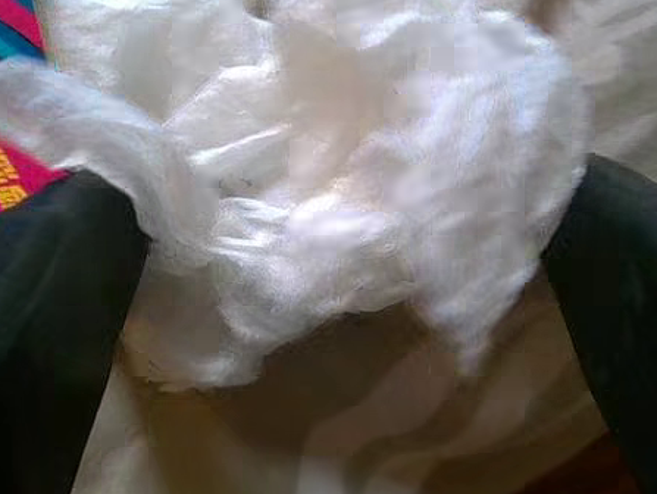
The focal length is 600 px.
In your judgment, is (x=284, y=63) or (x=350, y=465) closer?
(x=284, y=63)

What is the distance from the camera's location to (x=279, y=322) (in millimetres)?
87

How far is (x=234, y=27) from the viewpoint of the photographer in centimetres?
10.0

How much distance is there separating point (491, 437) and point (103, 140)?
0.10 metres

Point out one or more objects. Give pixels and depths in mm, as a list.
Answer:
- crumpled white tissue (337, 163): 92 mm

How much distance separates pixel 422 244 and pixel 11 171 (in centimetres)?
7.3

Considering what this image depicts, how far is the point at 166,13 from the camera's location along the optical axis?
0.10 meters

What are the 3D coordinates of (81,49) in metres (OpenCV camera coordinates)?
(-0.040, -0.032, 0.095)

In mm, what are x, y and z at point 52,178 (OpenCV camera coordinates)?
(-48, -12, 103)

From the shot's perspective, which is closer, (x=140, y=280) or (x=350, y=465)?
(x=140, y=280)

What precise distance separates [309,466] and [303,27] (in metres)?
0.09

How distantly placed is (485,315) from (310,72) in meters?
0.05

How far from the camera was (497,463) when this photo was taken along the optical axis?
0.14 meters

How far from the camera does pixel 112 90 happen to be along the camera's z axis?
0.312ft

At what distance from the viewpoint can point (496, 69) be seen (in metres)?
0.08

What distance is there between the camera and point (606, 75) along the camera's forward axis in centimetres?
10.8

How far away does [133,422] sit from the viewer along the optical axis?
11.3 cm
